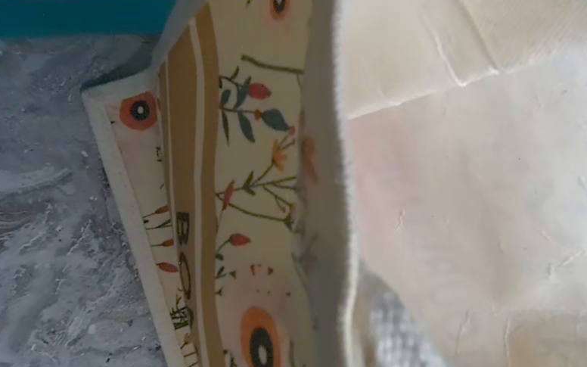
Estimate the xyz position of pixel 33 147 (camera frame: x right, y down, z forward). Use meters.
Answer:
(-0.150, -0.019, 0.317)

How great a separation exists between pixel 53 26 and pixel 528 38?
19.3 cm

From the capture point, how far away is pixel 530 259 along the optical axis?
0.774ft

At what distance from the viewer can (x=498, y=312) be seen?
0.839ft

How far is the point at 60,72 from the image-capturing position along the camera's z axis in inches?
12.89

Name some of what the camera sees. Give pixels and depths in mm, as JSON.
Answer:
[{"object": "canvas tote", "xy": [534, 249], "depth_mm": 231}]

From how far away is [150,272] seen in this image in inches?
13.23

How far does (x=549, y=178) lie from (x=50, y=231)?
0.275 meters

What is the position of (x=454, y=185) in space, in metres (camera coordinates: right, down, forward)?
(0.075, 0.001, 0.229)

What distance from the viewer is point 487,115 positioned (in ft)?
0.629

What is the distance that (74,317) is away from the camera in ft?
1.034

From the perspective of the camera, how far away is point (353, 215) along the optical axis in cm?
7.6

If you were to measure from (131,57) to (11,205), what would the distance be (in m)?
0.111

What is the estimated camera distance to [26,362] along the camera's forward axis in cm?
30.3
